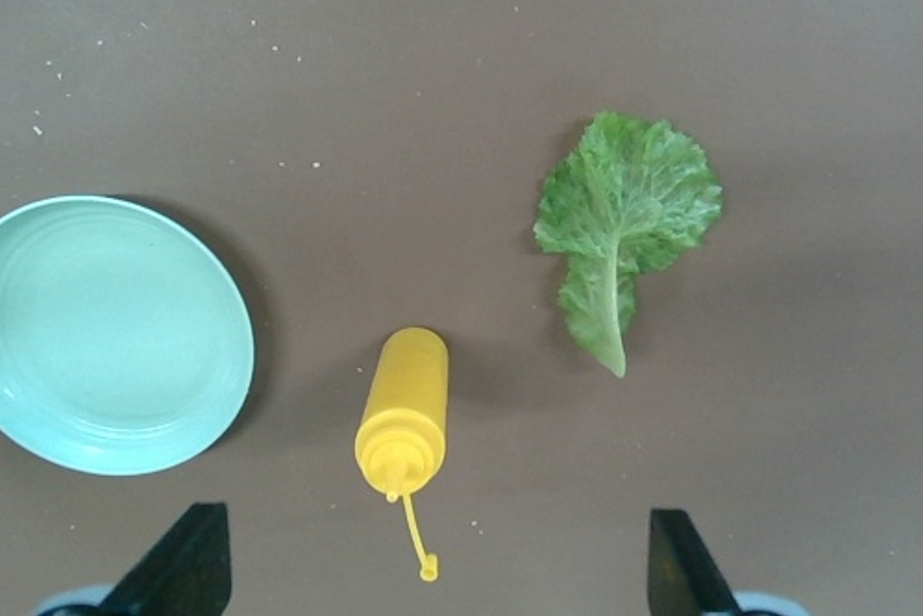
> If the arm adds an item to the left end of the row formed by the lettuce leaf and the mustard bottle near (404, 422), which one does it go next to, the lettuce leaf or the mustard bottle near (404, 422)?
The mustard bottle.
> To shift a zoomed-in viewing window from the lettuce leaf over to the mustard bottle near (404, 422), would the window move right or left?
Left.
